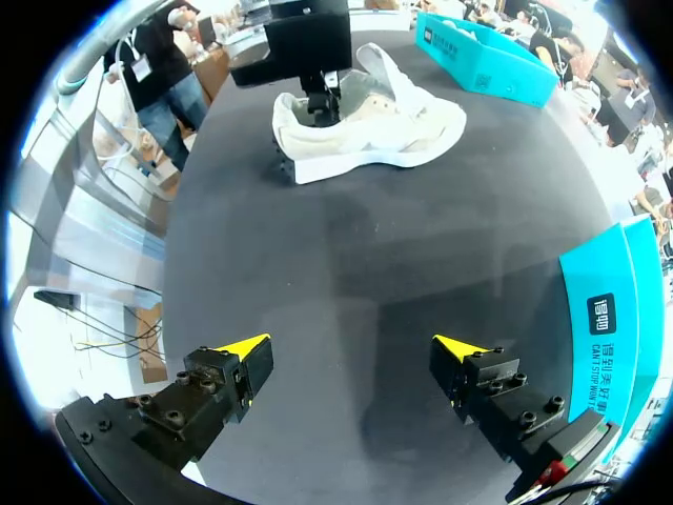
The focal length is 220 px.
[INFO] the cream-white low-top fabric sneaker at x=368, y=126–pixel x=348, y=441 distance: 37 cm.
[INFO] lens-to-pixel x=216, y=125 distance: 37 cm.
[INFO] 3D distance between pixel x=526, y=349 and pixel x=270, y=251: 37 cm.
[INFO] extra camera distance pixel x=477, y=167 compared to the cream-white low-top fabric sneaker at x=368, y=126: 6 cm.
